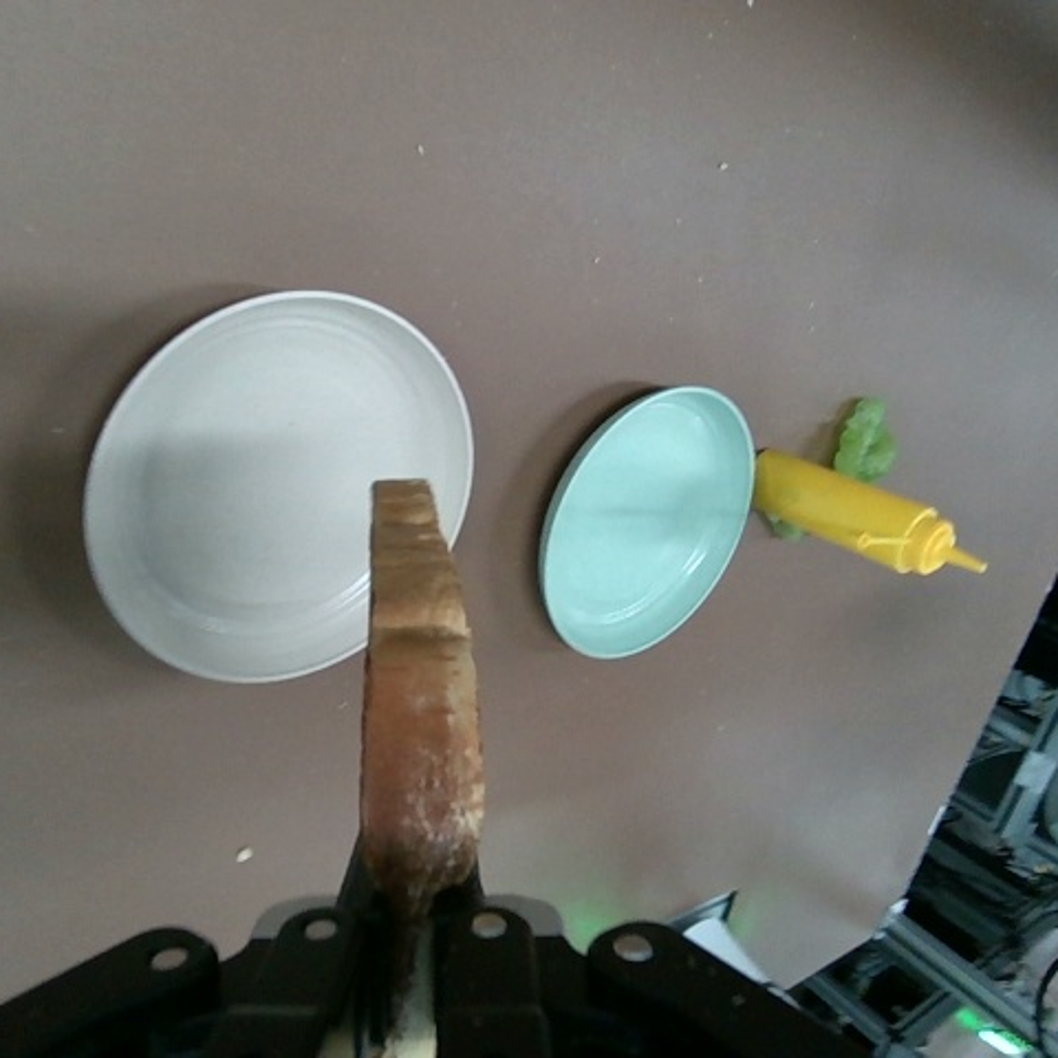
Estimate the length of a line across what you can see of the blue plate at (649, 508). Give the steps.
Real size: about 20.1 cm
Opposite edges: (580, 651), (710, 391)
Apparent size = sqrt((710 - 580)^2 + (651 - 391)^2) = 291 px
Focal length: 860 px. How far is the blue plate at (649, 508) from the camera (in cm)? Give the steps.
Distance from the camera = focal length * real size / apparent size = 860 * 20.1 / 291 = 59.4 cm
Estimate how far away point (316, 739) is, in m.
0.516
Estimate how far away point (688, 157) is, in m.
0.514
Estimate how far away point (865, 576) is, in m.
0.878
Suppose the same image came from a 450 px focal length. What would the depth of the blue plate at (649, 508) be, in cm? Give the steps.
Distance from the camera = focal length * real size / apparent size = 450 * 20.1 / 291 = 31.1 cm
